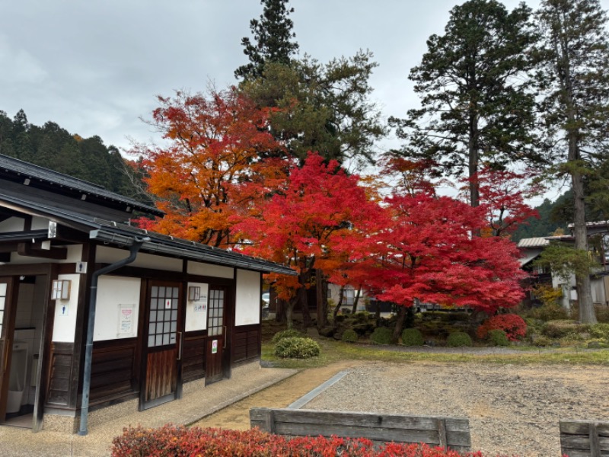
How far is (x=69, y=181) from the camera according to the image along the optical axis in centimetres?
1145

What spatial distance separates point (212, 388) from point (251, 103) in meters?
12.0

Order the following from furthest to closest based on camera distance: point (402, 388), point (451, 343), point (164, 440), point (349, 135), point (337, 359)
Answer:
1. point (349, 135)
2. point (451, 343)
3. point (337, 359)
4. point (402, 388)
5. point (164, 440)

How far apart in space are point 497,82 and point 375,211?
9.94 metres

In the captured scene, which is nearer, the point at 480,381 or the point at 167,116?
the point at 480,381

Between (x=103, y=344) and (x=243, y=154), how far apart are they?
994cm

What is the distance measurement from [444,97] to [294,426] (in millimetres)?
18673

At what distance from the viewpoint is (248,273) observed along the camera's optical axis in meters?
10.5

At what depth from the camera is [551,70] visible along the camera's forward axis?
58.5 feet

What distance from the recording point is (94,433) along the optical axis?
5.35 m

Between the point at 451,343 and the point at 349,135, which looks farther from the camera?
the point at 349,135

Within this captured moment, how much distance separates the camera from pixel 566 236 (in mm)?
24172

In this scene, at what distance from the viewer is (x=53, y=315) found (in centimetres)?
558

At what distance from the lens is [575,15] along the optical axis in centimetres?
1741

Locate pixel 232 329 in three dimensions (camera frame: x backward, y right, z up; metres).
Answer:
(-9.42, -1.78, -2.49)

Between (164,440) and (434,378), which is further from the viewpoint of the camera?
(434,378)

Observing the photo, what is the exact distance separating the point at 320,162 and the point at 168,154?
6.66 meters

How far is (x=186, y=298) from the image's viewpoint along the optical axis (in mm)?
7664

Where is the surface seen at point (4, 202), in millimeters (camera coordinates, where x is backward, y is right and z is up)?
(-5492, -4312, 378)

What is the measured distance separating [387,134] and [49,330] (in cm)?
1717

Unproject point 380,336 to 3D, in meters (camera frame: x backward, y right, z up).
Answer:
(-15.58, 3.09, -4.40)

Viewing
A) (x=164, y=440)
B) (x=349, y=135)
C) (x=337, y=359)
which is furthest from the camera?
(x=349, y=135)

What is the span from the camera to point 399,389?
8.23 m
